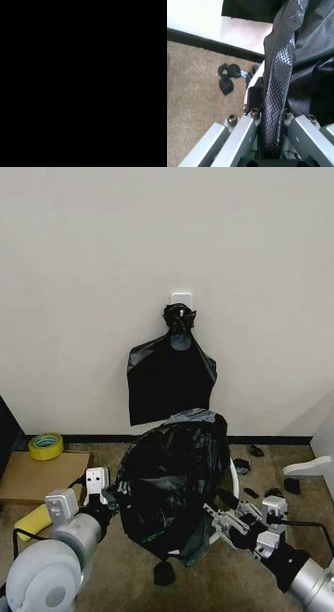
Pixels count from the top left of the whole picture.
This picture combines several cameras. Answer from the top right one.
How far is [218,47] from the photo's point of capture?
53.3 cm

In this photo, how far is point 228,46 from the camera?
1.761 feet

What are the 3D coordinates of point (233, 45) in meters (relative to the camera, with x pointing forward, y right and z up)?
(0.539, -0.079, 0.135)

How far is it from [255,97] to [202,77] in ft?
1.39

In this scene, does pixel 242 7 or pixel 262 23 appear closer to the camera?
pixel 242 7

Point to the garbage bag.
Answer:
(277, 87)

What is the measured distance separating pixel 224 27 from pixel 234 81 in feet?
0.60

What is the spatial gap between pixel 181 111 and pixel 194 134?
7.9 cm

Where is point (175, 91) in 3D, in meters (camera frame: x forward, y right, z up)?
(0.425, -0.277, -0.024)

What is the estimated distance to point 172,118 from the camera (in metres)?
0.39

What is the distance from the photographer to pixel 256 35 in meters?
0.50

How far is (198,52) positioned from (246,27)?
0.766 ft

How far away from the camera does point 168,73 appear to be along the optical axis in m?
0.44

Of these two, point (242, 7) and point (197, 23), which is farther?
point (197, 23)

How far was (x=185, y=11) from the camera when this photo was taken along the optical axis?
40.1 cm

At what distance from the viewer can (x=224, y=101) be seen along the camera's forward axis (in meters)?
0.48

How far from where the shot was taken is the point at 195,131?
0.40 metres

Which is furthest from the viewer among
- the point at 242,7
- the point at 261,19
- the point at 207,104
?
the point at 207,104
